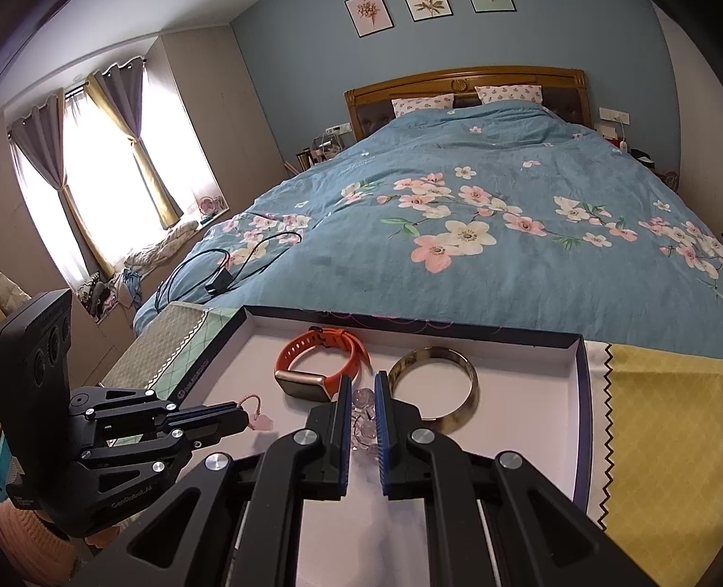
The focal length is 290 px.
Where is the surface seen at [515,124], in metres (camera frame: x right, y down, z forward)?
(0.810, -0.910, 1.155)

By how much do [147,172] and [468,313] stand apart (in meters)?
2.626

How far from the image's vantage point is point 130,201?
171.4cm

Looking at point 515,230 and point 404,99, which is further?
point 404,99

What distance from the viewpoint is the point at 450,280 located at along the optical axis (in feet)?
1.215

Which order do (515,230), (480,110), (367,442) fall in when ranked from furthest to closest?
(480,110) → (515,230) → (367,442)

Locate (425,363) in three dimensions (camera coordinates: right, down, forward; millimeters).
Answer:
(46, 50, 199)

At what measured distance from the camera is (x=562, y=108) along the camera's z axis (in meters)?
1.188

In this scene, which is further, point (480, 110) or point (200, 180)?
point (200, 180)

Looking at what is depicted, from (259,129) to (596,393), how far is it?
118.30 inches

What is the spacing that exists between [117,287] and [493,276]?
218.7 cm

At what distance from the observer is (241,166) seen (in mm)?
2259

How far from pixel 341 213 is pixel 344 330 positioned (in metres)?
0.425

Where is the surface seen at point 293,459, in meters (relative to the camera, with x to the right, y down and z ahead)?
(-0.018, 0.044, 0.066)

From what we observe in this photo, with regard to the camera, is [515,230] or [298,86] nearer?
[515,230]

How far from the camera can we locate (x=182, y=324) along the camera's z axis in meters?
0.357

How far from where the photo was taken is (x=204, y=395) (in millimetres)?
228

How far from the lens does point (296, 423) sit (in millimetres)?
186

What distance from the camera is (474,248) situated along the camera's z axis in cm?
40.7

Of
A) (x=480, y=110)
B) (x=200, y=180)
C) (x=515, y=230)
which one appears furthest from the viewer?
(x=200, y=180)

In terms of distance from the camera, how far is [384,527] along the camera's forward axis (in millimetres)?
116

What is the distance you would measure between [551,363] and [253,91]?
312.3cm

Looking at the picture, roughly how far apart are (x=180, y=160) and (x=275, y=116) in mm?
1004
